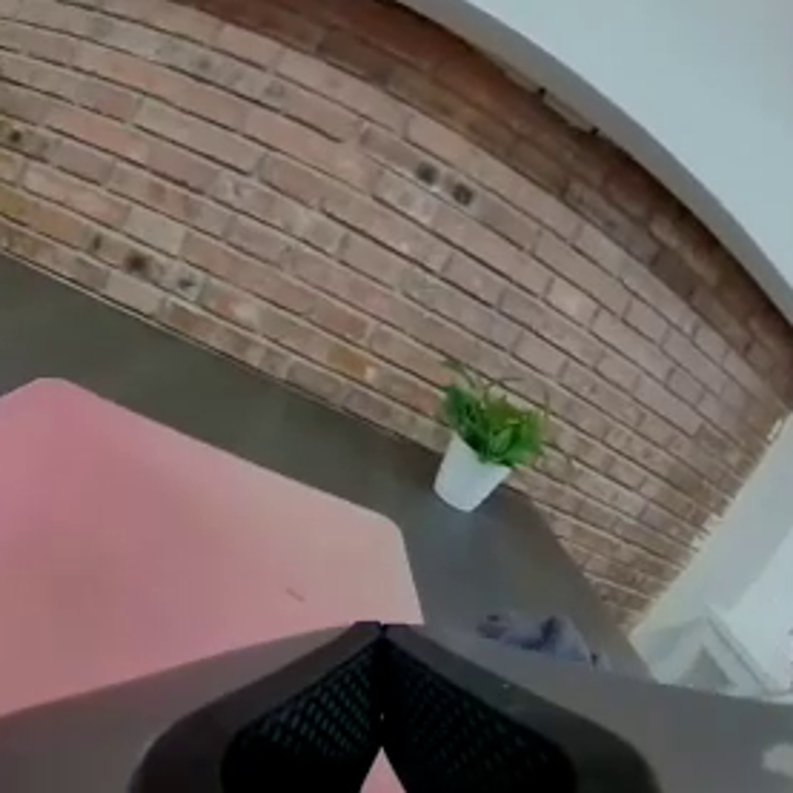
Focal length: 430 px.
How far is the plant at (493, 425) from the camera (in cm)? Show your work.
Real size: about 16.5 cm
Edges: (445, 395), (537, 453)
Size in the image = sqrt((537 - 445)^2 + (453 - 395)^2) = 109 px
Depth = focal length * real size / size in the image = 430 * 16.5 / 109 = 65.1 cm
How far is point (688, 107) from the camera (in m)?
0.53
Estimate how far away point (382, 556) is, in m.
0.44
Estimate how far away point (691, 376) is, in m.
0.85
